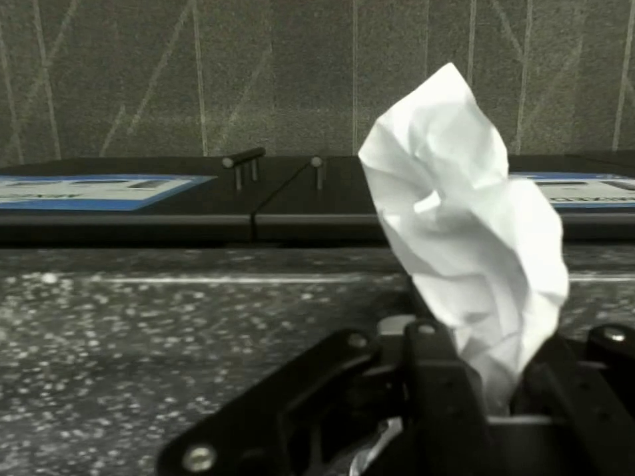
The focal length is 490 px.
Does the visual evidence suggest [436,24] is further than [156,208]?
Yes

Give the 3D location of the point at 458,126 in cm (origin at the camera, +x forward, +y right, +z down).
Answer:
(14.0, 4.1, -3.2)

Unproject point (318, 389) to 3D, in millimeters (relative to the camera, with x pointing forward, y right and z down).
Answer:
(115, 0, 36)

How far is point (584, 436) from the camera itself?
86 millimetres

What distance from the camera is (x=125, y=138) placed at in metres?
1.05

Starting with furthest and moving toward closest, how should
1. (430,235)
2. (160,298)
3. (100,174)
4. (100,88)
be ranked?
1. (100,88)
2. (100,174)
3. (160,298)
4. (430,235)

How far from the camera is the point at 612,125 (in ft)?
3.19

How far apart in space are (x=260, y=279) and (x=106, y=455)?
0.316ft

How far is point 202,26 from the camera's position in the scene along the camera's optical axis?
0.99 meters

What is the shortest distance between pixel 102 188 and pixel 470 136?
43.1 centimetres

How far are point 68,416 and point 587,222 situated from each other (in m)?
0.33

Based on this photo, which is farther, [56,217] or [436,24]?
[436,24]

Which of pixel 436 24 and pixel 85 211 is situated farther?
pixel 436 24

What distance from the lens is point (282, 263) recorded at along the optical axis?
0.605ft

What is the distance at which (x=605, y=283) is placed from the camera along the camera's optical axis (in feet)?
0.55

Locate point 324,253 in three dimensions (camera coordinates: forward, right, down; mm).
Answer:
(196, 3, 6)

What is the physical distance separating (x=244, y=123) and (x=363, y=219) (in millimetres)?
734

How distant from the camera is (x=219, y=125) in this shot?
40.59 inches

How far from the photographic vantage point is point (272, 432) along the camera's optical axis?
0.351ft

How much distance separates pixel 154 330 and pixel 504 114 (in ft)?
3.15

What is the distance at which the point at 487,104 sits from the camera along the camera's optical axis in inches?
38.68

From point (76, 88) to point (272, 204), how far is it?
827 mm

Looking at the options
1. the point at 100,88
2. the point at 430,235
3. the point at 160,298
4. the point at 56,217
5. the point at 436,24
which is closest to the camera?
the point at 430,235
